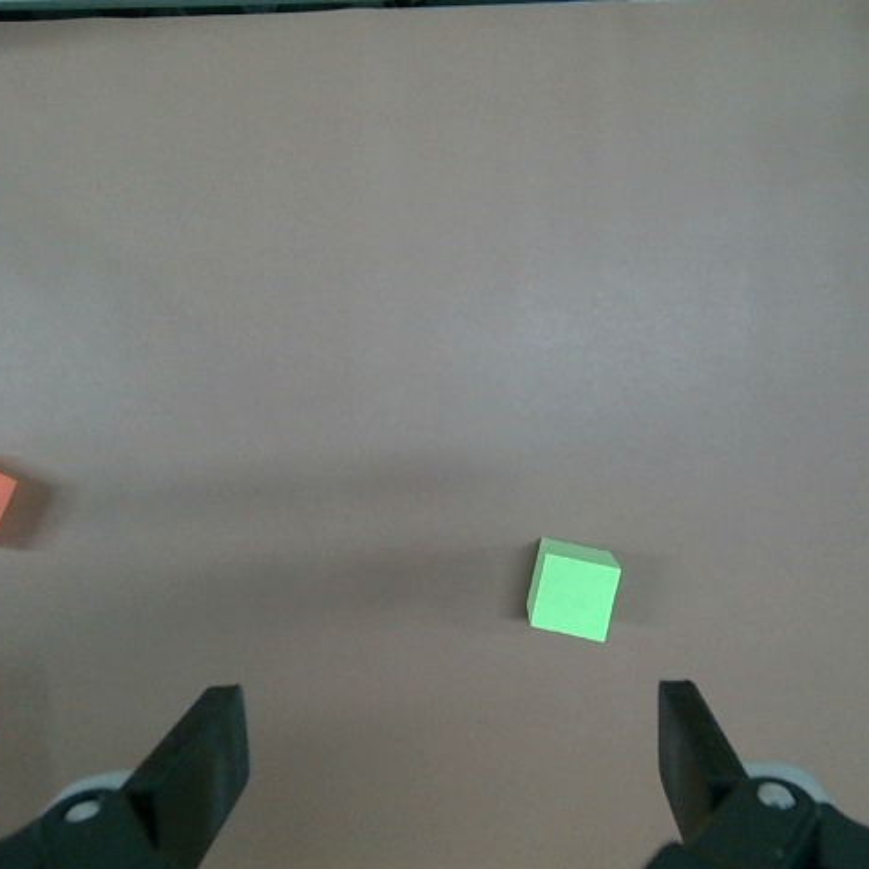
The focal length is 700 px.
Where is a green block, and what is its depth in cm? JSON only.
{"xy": [574, 578], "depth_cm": 54.2}
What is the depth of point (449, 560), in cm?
60.2
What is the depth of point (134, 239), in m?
0.58
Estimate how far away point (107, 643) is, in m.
0.60
